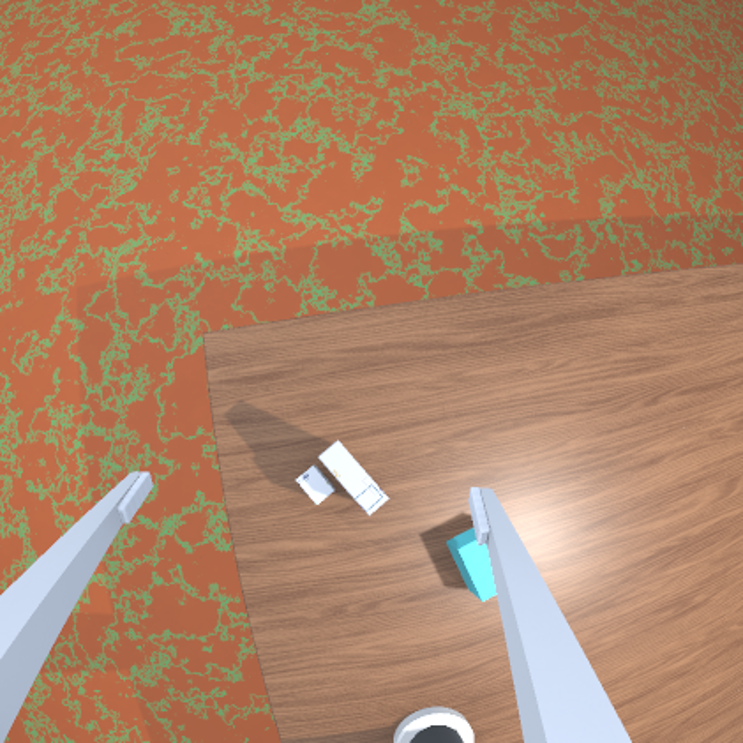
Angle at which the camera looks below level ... 79°
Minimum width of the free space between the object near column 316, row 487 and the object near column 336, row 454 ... 0.3 in
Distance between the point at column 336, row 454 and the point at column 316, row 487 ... 2.8 in
